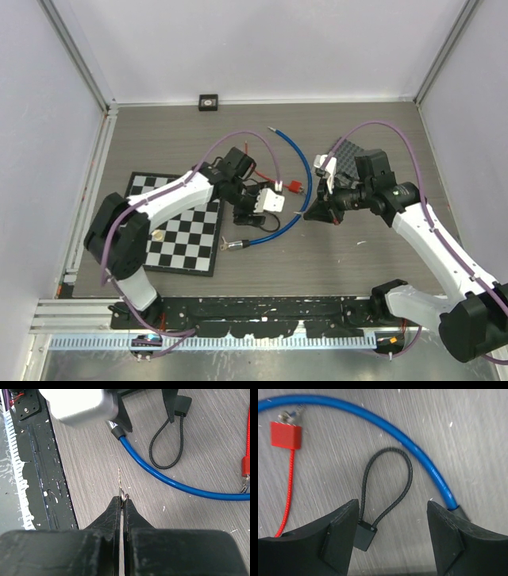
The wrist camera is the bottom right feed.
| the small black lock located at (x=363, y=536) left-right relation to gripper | left |
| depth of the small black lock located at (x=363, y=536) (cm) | 21.8 |
